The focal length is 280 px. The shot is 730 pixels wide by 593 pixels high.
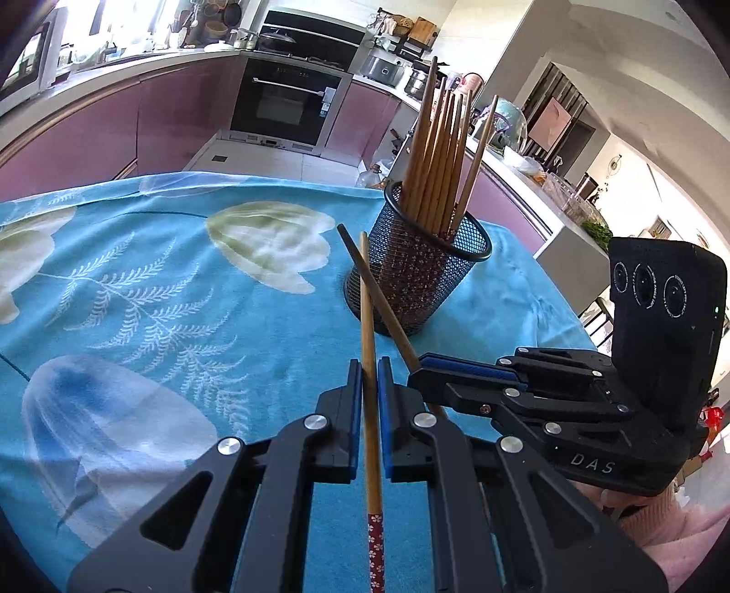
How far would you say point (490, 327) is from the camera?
0.966 ft

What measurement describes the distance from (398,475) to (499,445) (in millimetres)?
30

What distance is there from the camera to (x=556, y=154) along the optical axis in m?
3.06

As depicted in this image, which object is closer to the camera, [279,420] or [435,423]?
[435,423]

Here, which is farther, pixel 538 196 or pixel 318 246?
pixel 538 196

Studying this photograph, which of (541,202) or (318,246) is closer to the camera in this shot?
(318,246)

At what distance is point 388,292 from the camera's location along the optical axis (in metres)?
0.21

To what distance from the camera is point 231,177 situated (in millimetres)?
269

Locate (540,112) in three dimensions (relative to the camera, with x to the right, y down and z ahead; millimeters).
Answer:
(2227, -2347, 2515)

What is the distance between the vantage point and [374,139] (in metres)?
2.08

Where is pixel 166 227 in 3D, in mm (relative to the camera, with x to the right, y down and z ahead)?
(-182, -61, 202)

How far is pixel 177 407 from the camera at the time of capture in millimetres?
127

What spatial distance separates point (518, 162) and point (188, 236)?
44.21 inches

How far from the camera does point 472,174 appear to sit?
208 millimetres

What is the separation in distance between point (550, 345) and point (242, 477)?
0.39 meters

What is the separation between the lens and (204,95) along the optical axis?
1159 mm

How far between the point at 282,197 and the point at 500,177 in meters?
0.81
